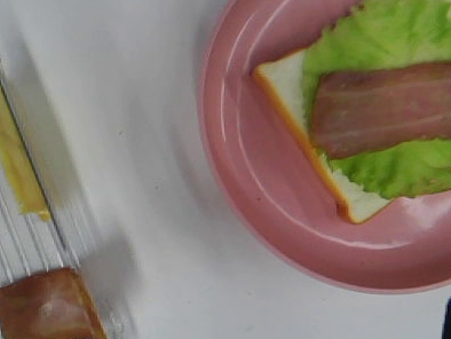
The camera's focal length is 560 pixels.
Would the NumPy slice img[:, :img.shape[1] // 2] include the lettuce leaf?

No

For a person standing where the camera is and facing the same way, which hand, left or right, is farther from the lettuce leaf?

Left

